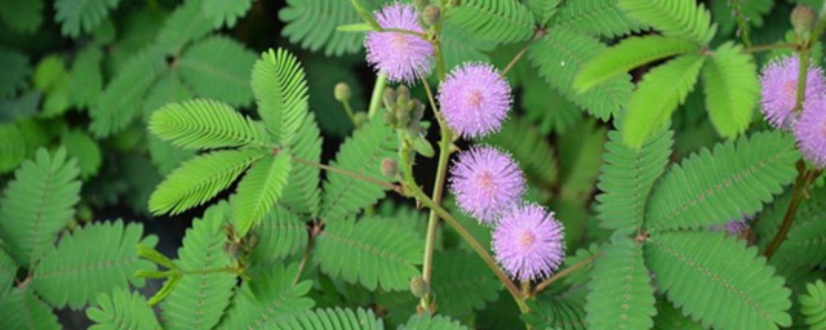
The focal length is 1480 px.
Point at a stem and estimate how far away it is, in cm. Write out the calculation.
Position in the image: (471, 244)
Endpoints: (413, 183), (527, 310)
Apparent size = sqrt((527 - 413)**2 + (310 - 183)**2) = 171 px
Actual size ~ 4.4 cm
Distance = focal length * actual size / apparent size = 1480 * 4.4 / 171 = 38.1 cm
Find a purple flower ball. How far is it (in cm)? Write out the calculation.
Position in the image: (485, 182)
Endpoints: (463, 151), (505, 210)
Apparent size = sqrt((505 - 463)**2 + (210 - 151)**2) = 72 px
Actual size ~ 1.9 cm
Distance = focal length * actual size / apparent size = 1480 * 1.9 / 72 = 39.1 cm
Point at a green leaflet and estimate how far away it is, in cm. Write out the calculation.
Position in the image: (723, 183)
Endpoints: (645, 218), (795, 150)
Apparent size = sqrt((795 - 645)**2 + (218 - 150)**2) = 165 px
Actual size ~ 4.4 cm
Distance = focal length * actual size / apparent size = 1480 * 4.4 / 165 = 39.5 cm
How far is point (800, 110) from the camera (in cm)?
38.1
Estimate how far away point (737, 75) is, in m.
0.336
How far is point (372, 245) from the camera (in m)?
0.427
